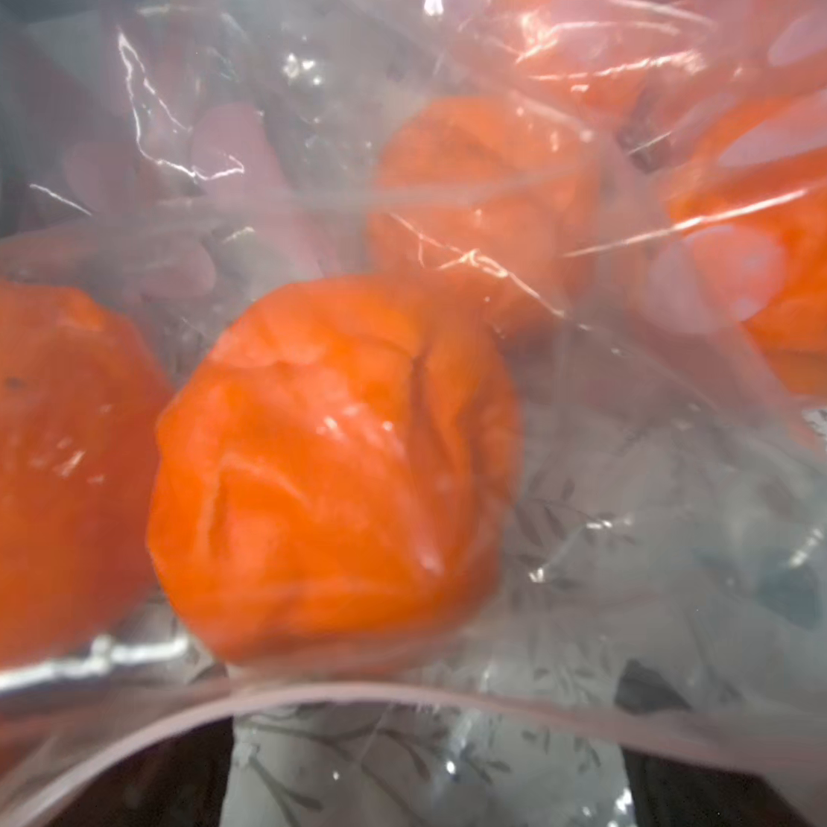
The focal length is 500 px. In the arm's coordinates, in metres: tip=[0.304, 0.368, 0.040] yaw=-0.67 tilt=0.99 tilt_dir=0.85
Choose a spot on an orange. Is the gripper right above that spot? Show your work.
Orange: at (279, 471)
Where the gripper would land: (428, 703)
Error right in the image ≈ -0.029 m
Error up in the image ≈ 0.030 m
Image right, in the arm's axes = (cos(yaw), sin(yaw)) = (cos(-0.67), sin(-0.67)) = (0.784, -0.621)
Image up, in the arm's axes = (-sin(yaw), cos(yaw)) = (0.621, 0.784)
Move = error right × image right + error up × image up = -0.029 × (0.784, -0.621) + 0.030 × (0.621, 0.784) = (-0.004, 0.042) m
Goal = tip + move = (0.304, 0.368) + (-0.004, 0.042) = (0.300, 0.410) m
Distance to move = √((-0.004)² + 0.042²) = 0.042 m
Lined up (within 0.02 m)? 0.042 ≥ 0.02, so no
